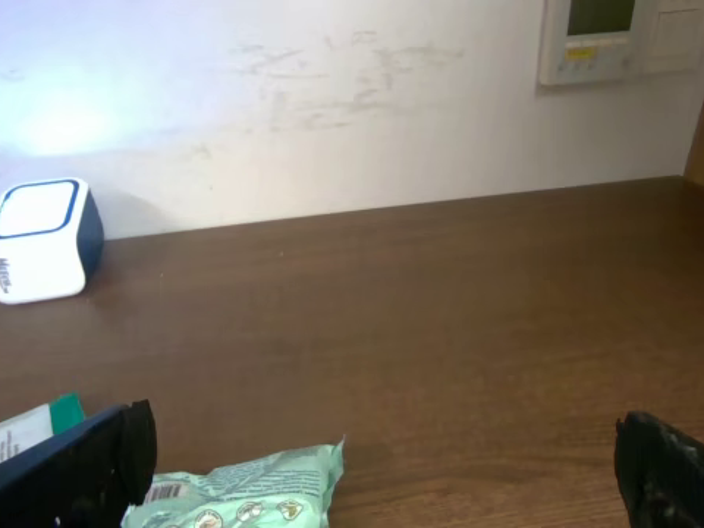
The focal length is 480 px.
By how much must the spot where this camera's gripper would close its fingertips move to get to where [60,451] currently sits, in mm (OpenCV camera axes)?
(-48, -6, -22)

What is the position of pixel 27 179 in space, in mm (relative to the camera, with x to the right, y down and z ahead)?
(-380, -99, 569)

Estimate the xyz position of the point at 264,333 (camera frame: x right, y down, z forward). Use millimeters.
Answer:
(-75, 60, 415)

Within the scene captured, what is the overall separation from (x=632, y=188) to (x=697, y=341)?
1.123 ft

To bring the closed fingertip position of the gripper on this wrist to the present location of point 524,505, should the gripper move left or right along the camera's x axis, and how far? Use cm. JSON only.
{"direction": "right", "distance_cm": 9.1}

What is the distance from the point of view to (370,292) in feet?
1.503

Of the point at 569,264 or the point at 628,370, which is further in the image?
the point at 569,264

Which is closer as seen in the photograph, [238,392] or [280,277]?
[238,392]

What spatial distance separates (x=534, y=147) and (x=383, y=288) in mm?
319

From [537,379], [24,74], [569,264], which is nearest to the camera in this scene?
[537,379]

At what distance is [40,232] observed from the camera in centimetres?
48.2

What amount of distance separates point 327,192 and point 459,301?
0.258m

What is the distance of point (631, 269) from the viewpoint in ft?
1.505

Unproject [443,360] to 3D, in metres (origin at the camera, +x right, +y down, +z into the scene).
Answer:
(0.071, 0.074, 0.365)

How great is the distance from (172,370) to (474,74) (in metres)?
0.464

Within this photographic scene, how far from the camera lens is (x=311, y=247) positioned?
1.804 feet

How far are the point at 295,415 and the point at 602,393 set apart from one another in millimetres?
213

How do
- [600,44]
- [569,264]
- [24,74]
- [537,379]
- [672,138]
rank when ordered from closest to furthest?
[537,379] < [569,264] < [24,74] < [600,44] < [672,138]

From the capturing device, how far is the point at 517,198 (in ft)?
2.081

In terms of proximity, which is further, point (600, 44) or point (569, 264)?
point (600, 44)

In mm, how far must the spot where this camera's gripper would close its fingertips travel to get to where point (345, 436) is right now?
228

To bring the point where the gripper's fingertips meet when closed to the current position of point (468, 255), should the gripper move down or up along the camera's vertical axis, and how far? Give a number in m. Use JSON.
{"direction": "up", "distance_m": 0.043}

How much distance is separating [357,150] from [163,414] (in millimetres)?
381

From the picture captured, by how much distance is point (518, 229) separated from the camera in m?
0.554

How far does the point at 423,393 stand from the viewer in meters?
0.336

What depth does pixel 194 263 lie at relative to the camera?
539mm

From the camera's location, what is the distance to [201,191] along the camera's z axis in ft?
1.963
